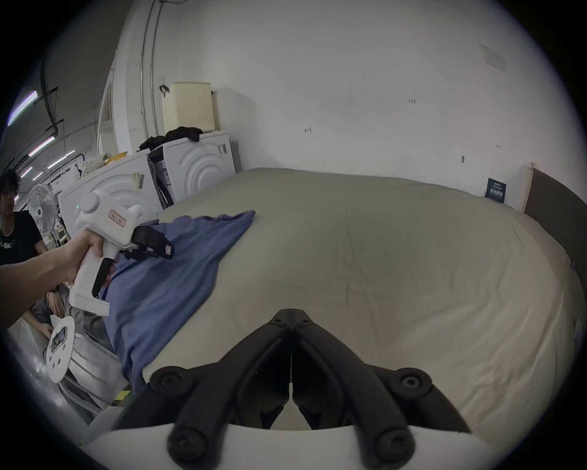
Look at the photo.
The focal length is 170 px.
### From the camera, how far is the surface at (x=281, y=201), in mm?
About 594 millimeters from the camera.

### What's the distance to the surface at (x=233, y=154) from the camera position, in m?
Estimated at 1.355 meters.

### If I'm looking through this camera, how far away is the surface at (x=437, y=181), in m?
That's 0.759 meters.

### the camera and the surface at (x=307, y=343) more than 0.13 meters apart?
No

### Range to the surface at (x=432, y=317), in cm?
About 18.1 centimeters.

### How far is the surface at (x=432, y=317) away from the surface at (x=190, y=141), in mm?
1283 millimeters

